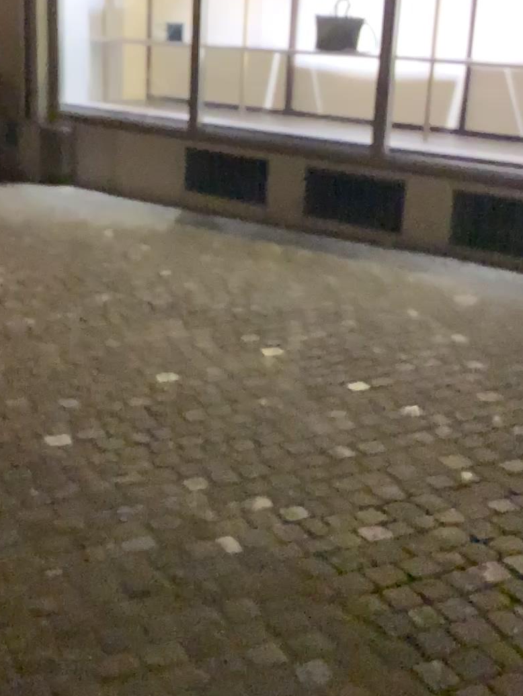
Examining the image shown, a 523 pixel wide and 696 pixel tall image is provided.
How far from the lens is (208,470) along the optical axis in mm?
3339

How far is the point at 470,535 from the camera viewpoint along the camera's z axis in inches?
117

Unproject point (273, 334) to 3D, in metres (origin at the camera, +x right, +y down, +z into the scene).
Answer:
(0.05, -0.06, 4.58)

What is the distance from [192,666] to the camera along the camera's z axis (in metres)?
2.37

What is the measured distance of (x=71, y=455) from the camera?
3.42m

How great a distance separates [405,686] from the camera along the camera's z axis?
7.63ft

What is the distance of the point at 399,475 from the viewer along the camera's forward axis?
3328 mm

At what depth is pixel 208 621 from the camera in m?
2.54

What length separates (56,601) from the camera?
2.60m

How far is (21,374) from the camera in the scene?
13.4 ft
